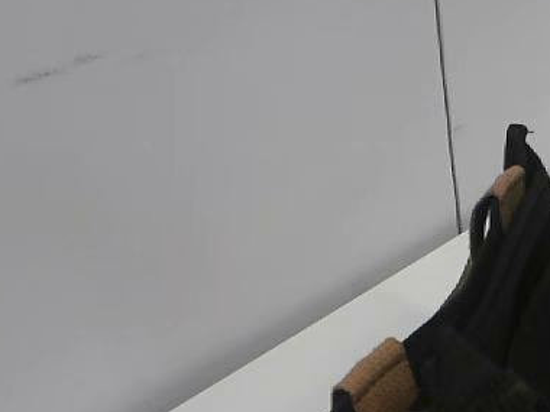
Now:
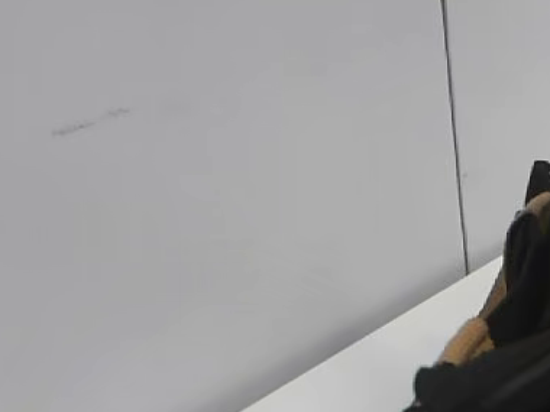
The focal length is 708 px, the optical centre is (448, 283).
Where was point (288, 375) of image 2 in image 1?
[277, 338]
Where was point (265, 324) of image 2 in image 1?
[251, 285]
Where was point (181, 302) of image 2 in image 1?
[162, 263]
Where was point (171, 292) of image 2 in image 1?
[151, 252]
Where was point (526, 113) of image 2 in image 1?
[518, 62]
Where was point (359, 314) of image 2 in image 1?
[349, 274]
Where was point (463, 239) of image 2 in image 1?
[455, 195]
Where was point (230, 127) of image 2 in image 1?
[207, 76]
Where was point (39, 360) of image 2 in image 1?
[14, 325]
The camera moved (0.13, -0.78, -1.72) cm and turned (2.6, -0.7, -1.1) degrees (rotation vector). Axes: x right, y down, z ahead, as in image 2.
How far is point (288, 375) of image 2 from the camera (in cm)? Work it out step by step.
Match in image 1: (277, 338)
Lens distortion: small
Without the rotation = (277, 338) rotated by (-2.6, 0.7, 1.1) degrees = (284, 367)
Disparity in y = 367 − 375 = -8 px, too small to triangulate
Estimated depth ≈ 54.7 cm
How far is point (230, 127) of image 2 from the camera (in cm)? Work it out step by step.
Match in image 1: (207, 76)
Lens distortion: small
Without the rotation = (207, 76) rotated by (-2.6, 0.7, 1.1) degrees = (223, 107)
Disparity in y = 107 − 127 = -20 px
Pixels from centre = 107 − 283 = -176 px
Depth = (focal length × move down − pixels from centre × move ahead) / disparity = (708 × (-0.78) − (-176) × (-1.72)) / (-20) = (-552.24 − 302.72) / (-20) = -854.96 / (-20) = 42.7 cm
